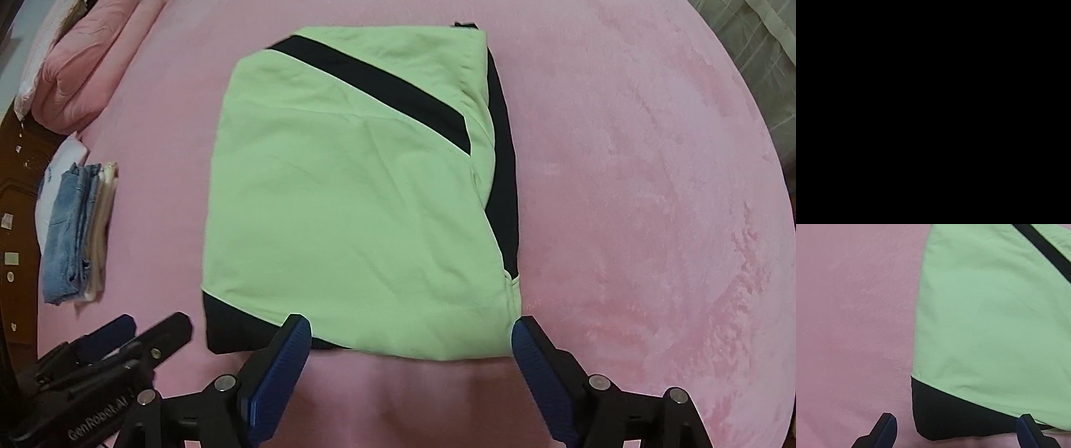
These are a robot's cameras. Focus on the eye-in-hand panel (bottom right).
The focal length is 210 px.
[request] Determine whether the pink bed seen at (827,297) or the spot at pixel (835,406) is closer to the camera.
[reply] The spot at pixel (835,406).
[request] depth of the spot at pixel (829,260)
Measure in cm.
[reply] 31.0 cm.
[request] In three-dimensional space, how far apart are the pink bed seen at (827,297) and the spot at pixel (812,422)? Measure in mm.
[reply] 178 mm.
